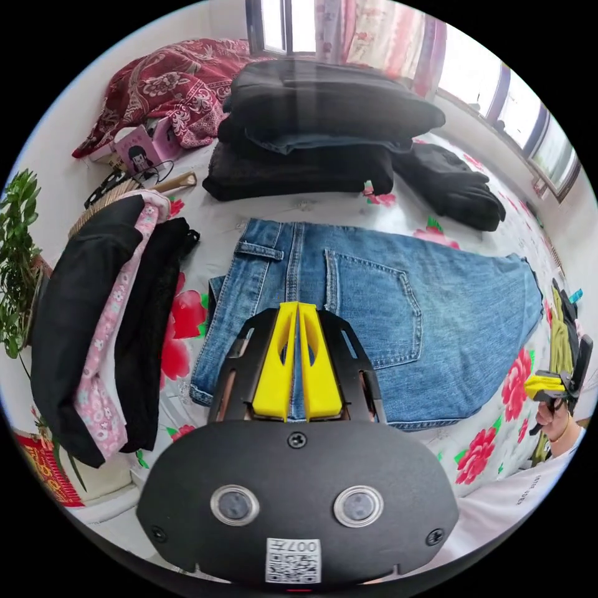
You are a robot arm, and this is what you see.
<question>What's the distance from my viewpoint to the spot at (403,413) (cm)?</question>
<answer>17.2 centimetres</answer>
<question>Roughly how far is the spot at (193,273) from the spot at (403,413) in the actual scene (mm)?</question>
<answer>369 millimetres</answer>
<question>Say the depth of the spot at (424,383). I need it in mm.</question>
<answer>189 millimetres</answer>
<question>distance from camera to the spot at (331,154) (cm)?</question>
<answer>25.9 centimetres</answer>
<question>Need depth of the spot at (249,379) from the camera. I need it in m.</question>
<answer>0.070 metres</answer>
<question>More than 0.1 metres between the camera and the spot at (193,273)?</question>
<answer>yes</answer>
